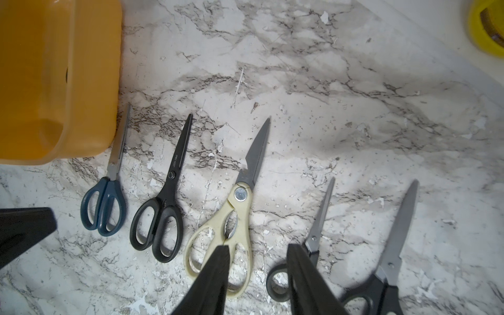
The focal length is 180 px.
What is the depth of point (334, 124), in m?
0.192
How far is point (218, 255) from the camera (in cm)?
8.3
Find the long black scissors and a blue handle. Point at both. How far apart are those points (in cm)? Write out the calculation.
Long black scissors: at (378, 290), depth ≈ 17.3 cm
Blue handle: at (100, 186), depth ≈ 23.9 cm
Gap across the image ≈ 34.1 cm
Depth gap = 23.9 − 17.3 = 6.6 cm
Total distance = √(gap across the image² + depth gap²) = √(34.1² + 6.6²) = 34.7 cm
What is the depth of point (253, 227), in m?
0.206
